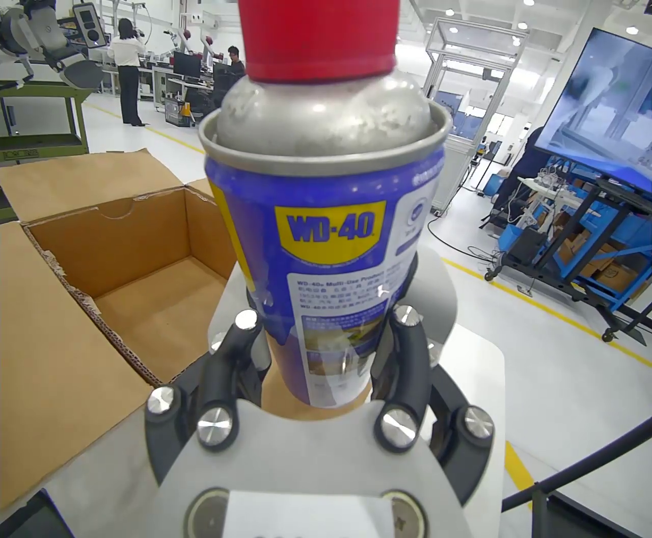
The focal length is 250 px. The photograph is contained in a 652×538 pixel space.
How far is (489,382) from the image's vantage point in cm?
42.0

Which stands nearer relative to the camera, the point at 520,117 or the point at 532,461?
the point at 532,461

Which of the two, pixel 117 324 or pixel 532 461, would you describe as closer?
pixel 117 324

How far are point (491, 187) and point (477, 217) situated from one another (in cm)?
121.1

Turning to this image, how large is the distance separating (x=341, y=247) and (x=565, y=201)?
3.013 metres

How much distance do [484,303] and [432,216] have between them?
1.618 metres

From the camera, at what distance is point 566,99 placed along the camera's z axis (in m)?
1.517

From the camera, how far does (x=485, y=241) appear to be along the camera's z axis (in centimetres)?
276.8

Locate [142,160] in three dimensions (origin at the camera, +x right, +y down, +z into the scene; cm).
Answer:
(-32.1, -18.1, 42.8)

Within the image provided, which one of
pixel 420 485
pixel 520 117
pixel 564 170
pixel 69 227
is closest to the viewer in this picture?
pixel 420 485

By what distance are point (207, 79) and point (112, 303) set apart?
16.654 ft

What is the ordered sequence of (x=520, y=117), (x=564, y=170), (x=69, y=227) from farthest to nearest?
(x=520, y=117) → (x=564, y=170) → (x=69, y=227)

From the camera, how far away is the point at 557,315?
1836 mm

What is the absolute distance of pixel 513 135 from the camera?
4.400 meters

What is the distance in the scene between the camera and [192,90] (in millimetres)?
3858

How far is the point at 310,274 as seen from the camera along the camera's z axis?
6.5 cm

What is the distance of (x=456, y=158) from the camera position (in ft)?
9.478

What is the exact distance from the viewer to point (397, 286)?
82 mm

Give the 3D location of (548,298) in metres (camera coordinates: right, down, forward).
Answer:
(2.033, 0.344, 2.027)

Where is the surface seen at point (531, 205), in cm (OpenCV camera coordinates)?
(233.1, -59.6, 252.9)

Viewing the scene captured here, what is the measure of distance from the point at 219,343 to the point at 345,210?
6.3 centimetres

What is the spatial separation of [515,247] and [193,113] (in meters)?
5.047

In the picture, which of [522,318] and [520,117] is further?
[520,117]
